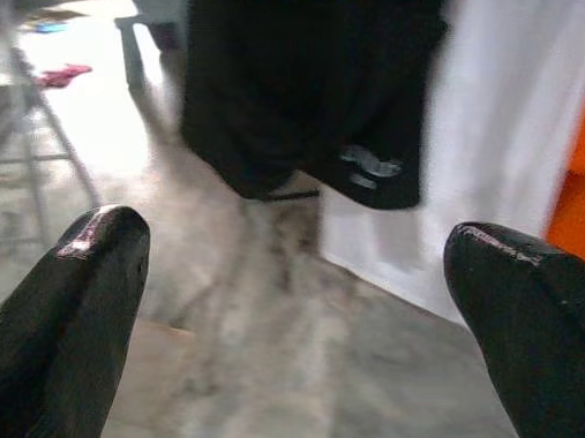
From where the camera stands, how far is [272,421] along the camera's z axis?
0.83 m

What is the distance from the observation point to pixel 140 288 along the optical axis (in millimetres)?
97

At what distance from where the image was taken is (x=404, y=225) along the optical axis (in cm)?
84.2

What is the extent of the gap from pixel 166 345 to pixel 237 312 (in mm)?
156

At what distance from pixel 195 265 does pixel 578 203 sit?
771mm

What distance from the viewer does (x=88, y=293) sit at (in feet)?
0.23

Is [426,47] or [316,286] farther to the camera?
[316,286]

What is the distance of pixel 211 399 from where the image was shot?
86.2cm

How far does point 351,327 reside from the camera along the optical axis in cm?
97.0

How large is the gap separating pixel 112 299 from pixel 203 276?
102.0cm

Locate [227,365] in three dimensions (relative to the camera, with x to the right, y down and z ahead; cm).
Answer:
(-12.4, 28.2, 90.8)

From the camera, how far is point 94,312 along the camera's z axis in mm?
71

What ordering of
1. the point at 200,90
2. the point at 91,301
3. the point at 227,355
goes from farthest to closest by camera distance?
the point at 227,355, the point at 200,90, the point at 91,301

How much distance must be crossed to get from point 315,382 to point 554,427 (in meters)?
0.86

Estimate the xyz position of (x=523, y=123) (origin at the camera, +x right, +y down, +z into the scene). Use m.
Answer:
(0.313, -0.130, 0.648)

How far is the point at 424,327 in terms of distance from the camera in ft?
3.18

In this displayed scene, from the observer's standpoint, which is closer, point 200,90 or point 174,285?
point 200,90

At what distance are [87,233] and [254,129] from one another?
66.1 centimetres

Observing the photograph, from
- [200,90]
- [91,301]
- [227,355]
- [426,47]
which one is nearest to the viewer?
[91,301]

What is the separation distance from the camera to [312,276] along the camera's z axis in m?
1.07

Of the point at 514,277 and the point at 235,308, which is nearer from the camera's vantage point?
the point at 514,277

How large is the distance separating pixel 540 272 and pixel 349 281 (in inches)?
39.33

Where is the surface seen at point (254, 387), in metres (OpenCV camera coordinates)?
(-0.071, 0.312, 0.877)
